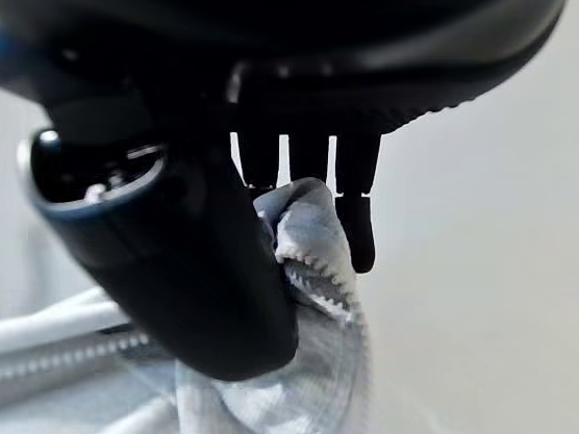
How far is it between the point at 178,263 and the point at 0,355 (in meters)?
0.088

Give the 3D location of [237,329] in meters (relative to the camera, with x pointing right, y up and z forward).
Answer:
(-0.012, -0.027, 0.073)

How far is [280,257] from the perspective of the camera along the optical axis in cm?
8.6

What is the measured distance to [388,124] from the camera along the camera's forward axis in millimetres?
81

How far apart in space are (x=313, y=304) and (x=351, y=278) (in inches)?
0.54

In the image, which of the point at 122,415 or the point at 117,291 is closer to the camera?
the point at 117,291

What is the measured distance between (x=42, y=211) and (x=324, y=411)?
0.095m

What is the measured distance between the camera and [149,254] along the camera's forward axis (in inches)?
2.29

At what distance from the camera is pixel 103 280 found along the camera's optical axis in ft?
0.208

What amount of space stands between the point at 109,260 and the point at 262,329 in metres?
0.037

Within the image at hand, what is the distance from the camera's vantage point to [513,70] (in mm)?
66

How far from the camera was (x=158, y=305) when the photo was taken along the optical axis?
65 millimetres

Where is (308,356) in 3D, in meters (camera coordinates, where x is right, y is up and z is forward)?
(0.006, -0.044, 0.097)

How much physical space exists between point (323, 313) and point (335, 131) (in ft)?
0.174

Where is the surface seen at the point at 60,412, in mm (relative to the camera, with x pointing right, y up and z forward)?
(-82, -70, 110)

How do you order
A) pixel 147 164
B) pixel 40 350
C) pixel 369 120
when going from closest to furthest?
pixel 147 164
pixel 369 120
pixel 40 350

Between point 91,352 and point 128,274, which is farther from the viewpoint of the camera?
point 91,352

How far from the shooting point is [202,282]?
6.4 cm

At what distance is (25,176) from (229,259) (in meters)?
0.040

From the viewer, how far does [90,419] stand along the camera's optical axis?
109 mm

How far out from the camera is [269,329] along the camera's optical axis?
7.7cm

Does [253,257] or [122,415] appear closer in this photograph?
[253,257]

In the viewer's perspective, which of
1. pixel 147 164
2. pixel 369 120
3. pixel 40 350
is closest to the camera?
pixel 147 164
